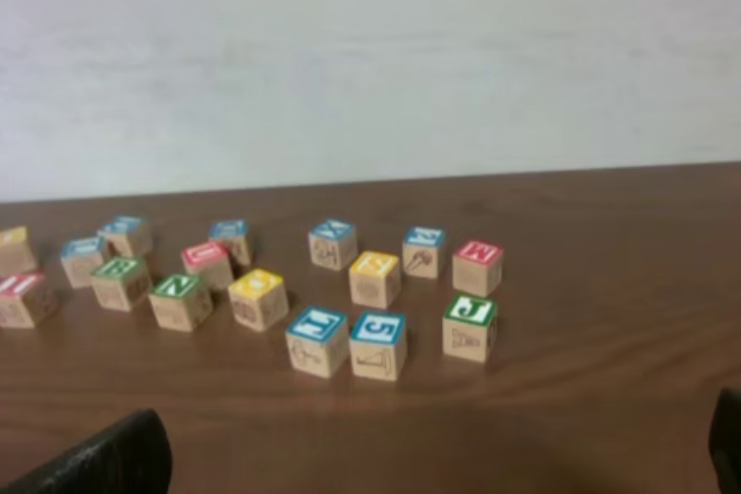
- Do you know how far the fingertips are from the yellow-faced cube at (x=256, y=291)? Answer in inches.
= 12.2
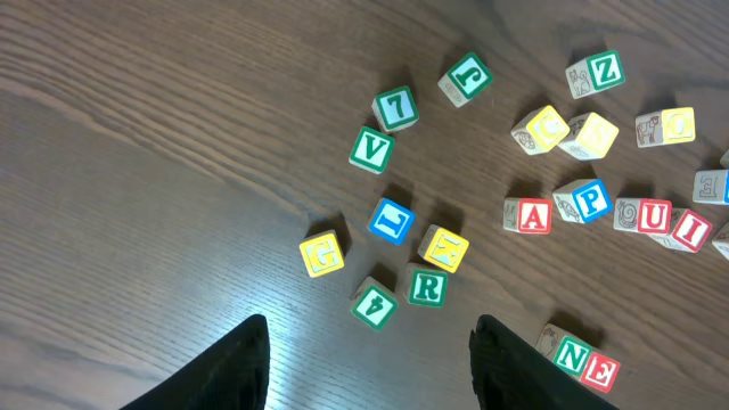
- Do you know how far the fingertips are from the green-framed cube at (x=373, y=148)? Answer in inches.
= 8.8
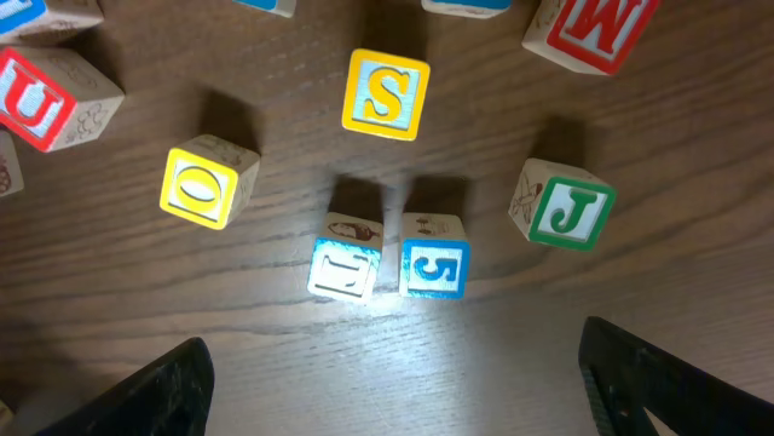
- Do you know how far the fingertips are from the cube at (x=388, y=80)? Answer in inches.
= 3.9
